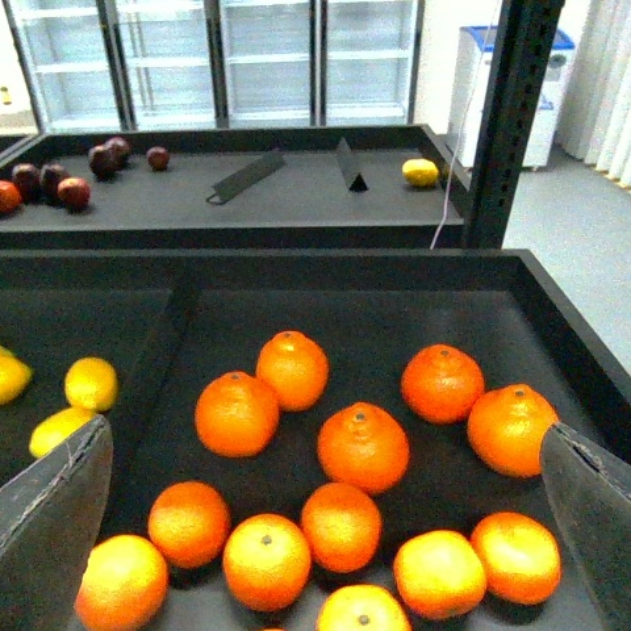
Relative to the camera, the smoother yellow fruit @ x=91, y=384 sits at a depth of 26 inches.
